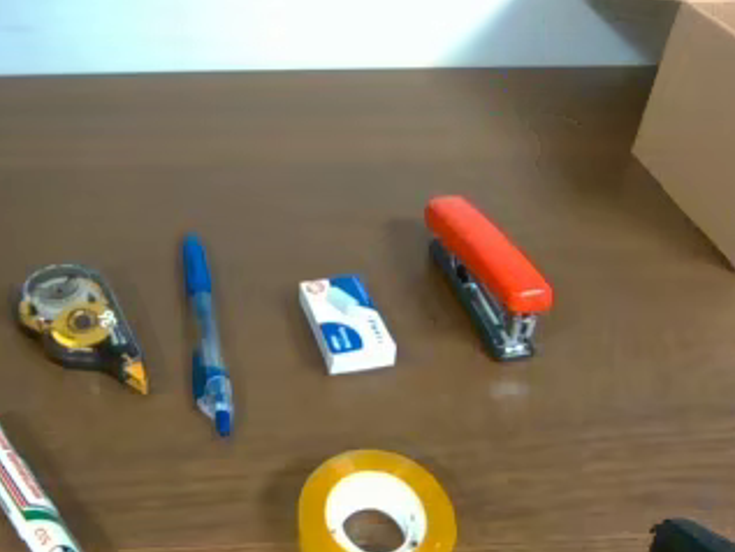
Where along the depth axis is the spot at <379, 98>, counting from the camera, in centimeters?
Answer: 57.5
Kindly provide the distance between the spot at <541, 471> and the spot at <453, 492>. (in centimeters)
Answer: 3.8
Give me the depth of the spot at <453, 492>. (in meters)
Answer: 0.295
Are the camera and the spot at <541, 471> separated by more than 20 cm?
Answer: Yes
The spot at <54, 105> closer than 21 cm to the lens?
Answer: No
